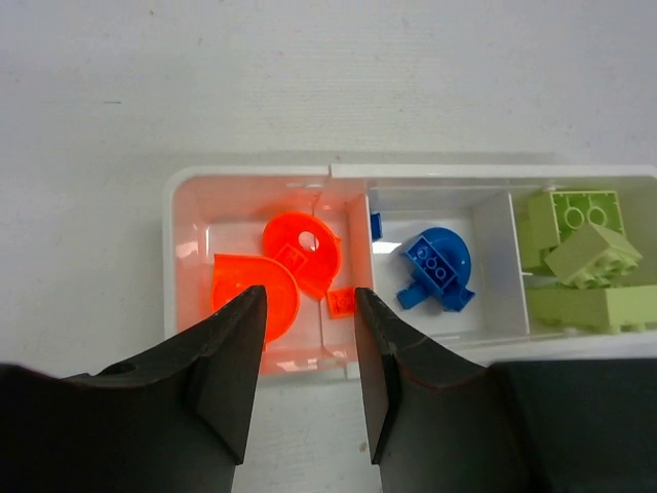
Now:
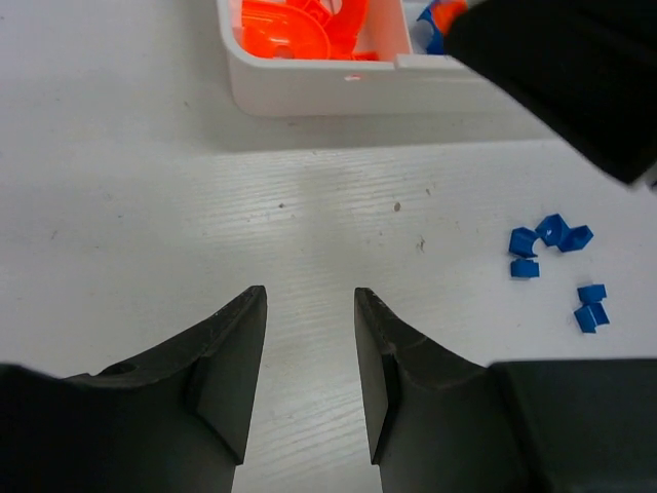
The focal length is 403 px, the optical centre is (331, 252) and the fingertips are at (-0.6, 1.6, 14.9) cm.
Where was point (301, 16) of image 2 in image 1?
[272, 265]
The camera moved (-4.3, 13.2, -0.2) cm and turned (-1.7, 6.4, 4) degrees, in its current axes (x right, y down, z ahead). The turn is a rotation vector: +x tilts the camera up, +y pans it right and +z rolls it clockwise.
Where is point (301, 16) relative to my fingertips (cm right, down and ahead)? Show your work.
In image 1: (272, 265)
Lens distortion: small
Without the rotation = (272, 265) rotated by (1.7, -6.4, -4) degrees = (226, 259)
Parallax in y = 259 − 16 = 243 px
Pixels from centre = 259 − 252 = 7 px
Depth = (focal length × move down − pixels from centre × move ahead) ÷ parallax = (403 × 13.2 − 7 × (-0.2)) ÷ 243 = (5319.6 − (-1.4)) ÷ 243 = 5321 ÷ 243 = 21.9 cm
Right of the camera = (x − centre x) × depth ÷ focal length = (301 − 331) × 21.9 ÷ 403 = -1.6 cm
Down from the camera = (y − centre y) × depth ÷ focal length = (16 − 252) × 21.9 ÷ 403 = -12.8 cm
Offset = (right, down, depth) − fingertips = (-1.6, -12.8, 21.9) − (-0.6, 1.6, 14.9) = (-1.0, -14.4, 7.0) cm
Would closing now pinch that exact spot? no
